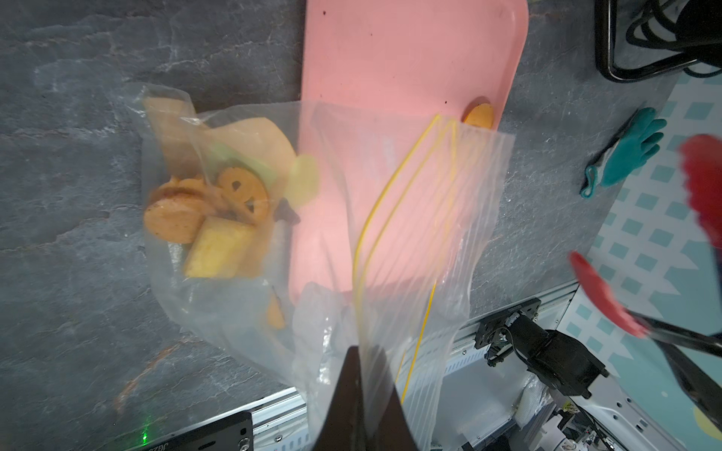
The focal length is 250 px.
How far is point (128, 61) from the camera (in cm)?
14.2
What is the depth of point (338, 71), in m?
0.192
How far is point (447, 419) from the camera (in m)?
0.602
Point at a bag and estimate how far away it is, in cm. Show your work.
Position in the image: (319, 217)
Opposite edges: (286, 383), (318, 102)
Apparent size = sqrt((318 - 286)^2 + (383 - 102)^2) = 283 px
Actual size ≈ 27.4 cm
Distance from the camera = focal length * actual size / apparent size = 250 * 27.4 / 283 = 24.2 cm
